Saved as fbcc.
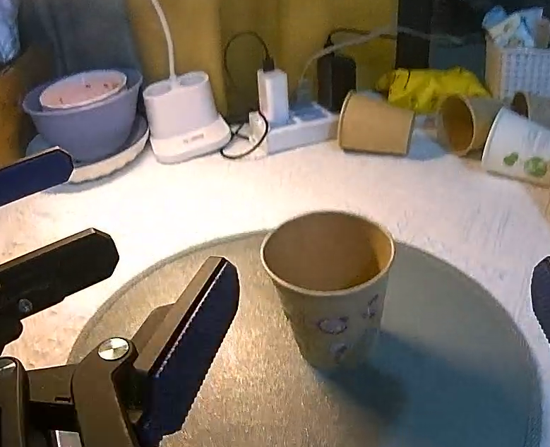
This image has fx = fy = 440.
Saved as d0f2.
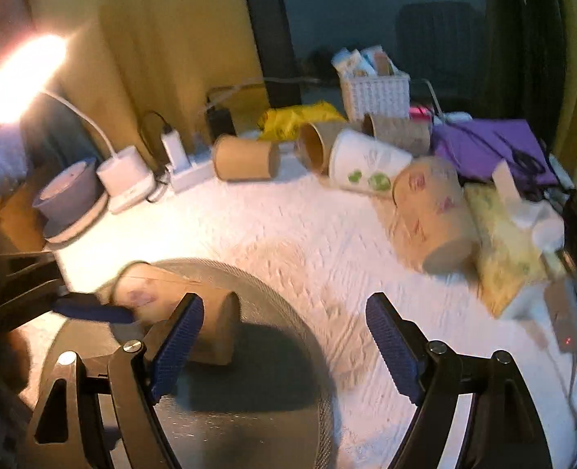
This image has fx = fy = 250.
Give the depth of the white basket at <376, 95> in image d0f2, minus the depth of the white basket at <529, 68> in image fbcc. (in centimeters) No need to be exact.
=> -13 cm
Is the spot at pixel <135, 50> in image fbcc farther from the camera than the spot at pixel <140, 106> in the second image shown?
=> Yes
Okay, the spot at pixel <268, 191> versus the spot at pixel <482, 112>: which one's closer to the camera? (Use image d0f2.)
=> The spot at pixel <268, 191>
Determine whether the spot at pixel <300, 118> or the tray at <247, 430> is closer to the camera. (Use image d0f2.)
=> The tray at <247, 430>
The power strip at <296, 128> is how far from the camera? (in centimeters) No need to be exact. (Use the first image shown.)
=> 51 cm
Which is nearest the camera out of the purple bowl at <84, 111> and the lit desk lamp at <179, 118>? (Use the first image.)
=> The purple bowl
